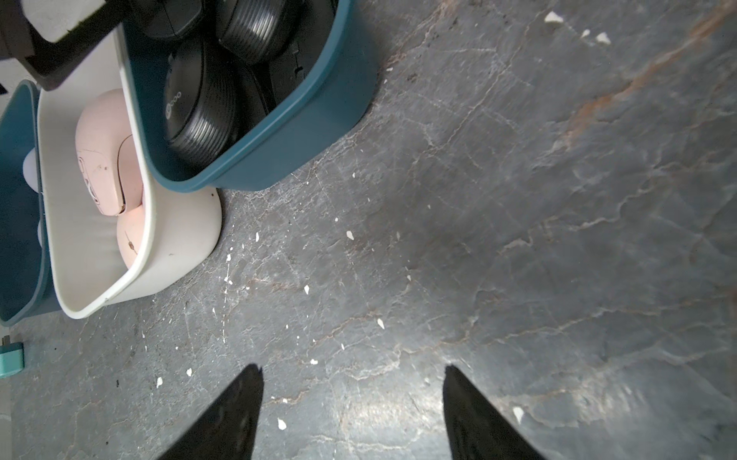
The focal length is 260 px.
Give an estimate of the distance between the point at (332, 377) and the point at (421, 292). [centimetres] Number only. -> 8.4
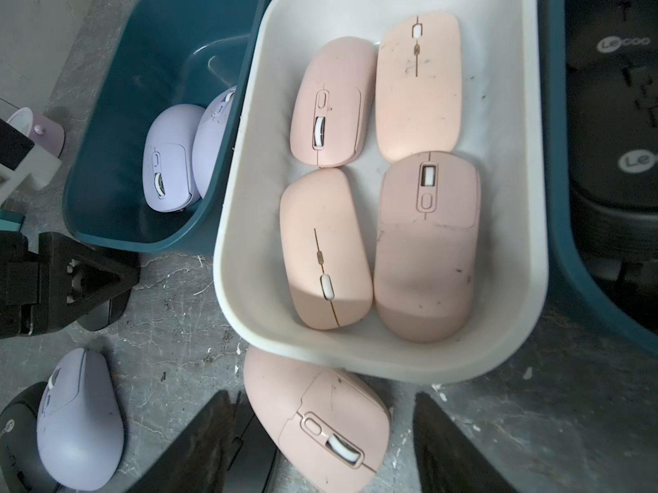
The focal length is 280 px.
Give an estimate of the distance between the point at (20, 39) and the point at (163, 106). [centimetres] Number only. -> 38.6
